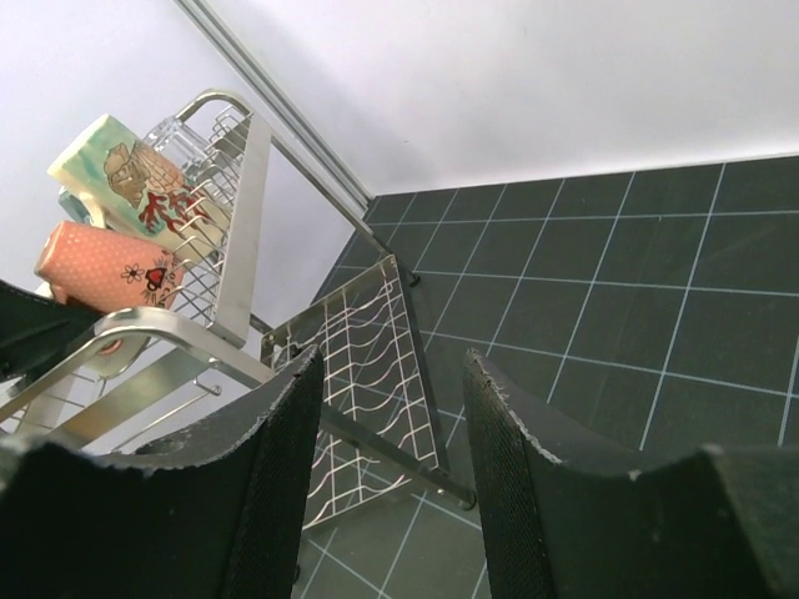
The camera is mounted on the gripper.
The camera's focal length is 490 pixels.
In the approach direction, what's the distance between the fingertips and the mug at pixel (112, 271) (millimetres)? 165 millimetres
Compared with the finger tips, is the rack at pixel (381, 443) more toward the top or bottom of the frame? bottom
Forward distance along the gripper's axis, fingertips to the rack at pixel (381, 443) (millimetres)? 99 millimetres
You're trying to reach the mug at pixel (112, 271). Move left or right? left
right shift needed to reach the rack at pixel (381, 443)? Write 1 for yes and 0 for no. 0
